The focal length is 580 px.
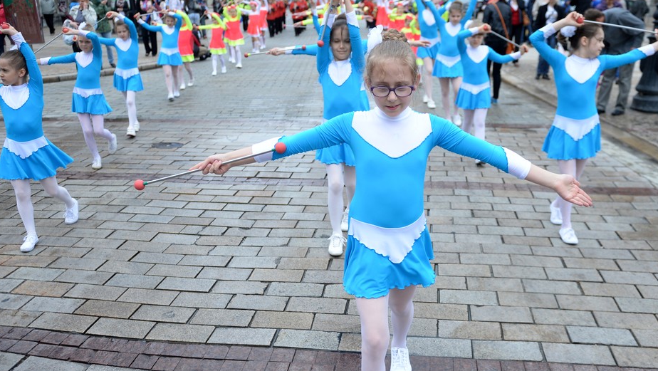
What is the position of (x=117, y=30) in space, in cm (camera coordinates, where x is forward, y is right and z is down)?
(962, -348, -255)

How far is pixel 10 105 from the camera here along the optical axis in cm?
530

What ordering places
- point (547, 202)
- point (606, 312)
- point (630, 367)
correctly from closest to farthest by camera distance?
point (630, 367)
point (606, 312)
point (547, 202)

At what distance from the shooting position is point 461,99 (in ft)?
24.8

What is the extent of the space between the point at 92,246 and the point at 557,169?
565 cm

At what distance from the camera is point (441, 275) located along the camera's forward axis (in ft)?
15.2

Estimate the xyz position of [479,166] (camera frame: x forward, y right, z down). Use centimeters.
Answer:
(766, 203, -26)

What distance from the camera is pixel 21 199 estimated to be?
5.34 metres

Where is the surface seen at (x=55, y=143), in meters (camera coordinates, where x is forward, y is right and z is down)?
(9.11, -4.25, -0.65)

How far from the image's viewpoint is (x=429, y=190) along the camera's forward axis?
6.71m

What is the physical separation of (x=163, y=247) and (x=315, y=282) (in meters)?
1.61

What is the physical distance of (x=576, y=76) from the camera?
5172mm

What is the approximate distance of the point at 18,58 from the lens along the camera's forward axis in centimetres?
530

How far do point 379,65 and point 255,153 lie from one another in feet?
2.42

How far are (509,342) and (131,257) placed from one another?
3268 mm

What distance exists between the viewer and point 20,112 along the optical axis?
531 cm

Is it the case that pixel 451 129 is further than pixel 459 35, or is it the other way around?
pixel 459 35

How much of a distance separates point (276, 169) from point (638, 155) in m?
5.10

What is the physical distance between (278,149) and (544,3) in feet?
45.2

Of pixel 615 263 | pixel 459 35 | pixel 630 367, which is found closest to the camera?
pixel 630 367

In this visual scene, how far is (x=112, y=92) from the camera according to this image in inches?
549

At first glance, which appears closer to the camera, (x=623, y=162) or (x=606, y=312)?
(x=606, y=312)
